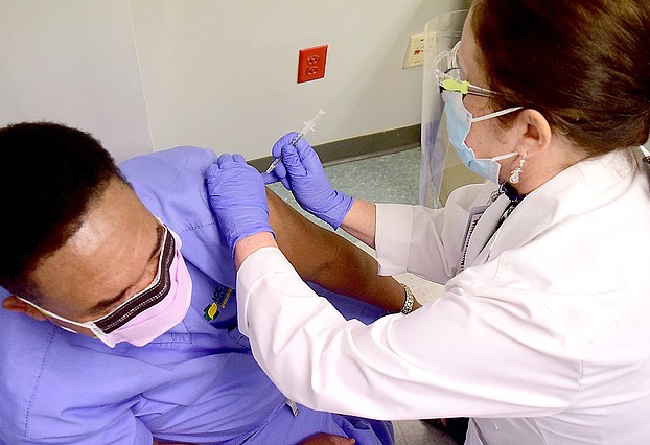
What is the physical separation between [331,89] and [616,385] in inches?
50.0

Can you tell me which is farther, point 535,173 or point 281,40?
point 281,40

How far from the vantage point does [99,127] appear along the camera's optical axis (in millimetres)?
1434

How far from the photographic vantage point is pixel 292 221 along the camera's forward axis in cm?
139

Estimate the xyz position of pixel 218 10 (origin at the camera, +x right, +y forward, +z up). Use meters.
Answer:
(-0.25, 1.74, 0.49)

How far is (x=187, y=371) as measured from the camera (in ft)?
4.05

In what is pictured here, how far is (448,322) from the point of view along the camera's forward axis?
1000 mm

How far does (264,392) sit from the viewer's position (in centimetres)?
144

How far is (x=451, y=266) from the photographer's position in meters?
1.48

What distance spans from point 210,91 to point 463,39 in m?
0.98

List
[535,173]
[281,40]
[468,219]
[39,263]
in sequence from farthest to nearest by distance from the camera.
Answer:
1. [281,40]
2. [468,219]
3. [535,173]
4. [39,263]

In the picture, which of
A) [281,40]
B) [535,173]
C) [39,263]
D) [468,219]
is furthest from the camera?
[281,40]

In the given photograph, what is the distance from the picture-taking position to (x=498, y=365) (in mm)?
982

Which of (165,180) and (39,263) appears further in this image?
(165,180)

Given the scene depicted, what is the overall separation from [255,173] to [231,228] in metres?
0.12

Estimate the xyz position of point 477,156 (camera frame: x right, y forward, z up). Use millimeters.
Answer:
(238, 1161, 104)

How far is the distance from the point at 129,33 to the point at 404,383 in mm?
762

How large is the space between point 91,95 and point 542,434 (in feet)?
3.21

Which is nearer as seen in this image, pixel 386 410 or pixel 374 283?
pixel 386 410

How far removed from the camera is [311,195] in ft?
4.66

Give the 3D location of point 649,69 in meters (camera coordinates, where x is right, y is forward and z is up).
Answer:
(0.42, 0.95, 0.20)

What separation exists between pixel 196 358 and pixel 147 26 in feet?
2.72

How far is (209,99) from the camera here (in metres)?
1.95
